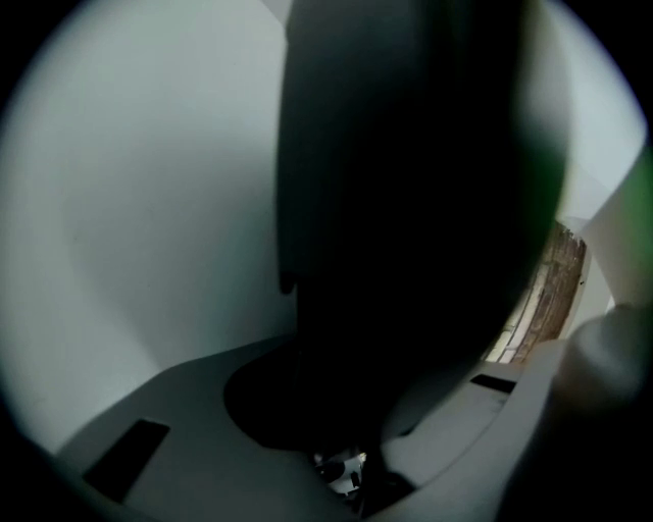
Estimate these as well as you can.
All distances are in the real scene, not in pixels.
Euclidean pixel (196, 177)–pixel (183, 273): 4cm.
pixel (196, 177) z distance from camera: 5cm.
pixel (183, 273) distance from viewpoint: 5cm.
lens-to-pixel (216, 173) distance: 6cm.
